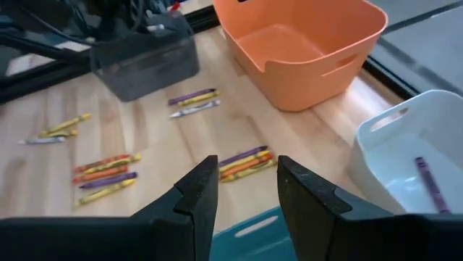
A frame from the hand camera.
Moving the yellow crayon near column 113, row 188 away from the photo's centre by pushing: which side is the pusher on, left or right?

right

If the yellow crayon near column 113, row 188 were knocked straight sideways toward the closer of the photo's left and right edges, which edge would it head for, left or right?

left

